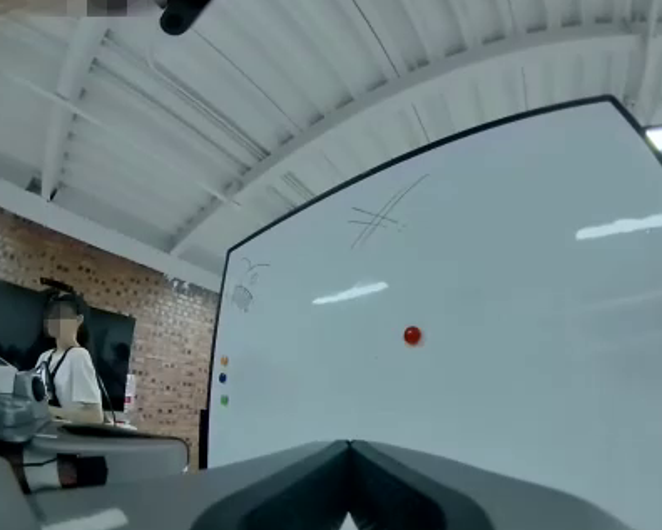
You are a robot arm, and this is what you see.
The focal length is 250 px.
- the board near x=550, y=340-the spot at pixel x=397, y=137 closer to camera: the board near x=550, y=340
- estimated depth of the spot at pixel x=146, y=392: 204.8 centimetres
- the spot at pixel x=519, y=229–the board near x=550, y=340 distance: 18.7 centimetres
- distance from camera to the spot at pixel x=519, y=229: 35.9 centimetres
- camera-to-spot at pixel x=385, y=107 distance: 155.2 centimetres
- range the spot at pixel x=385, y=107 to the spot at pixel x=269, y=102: 79.5 centimetres
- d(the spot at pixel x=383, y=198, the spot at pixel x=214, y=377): 70.6 centimetres
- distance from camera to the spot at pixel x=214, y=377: 70.5 centimetres
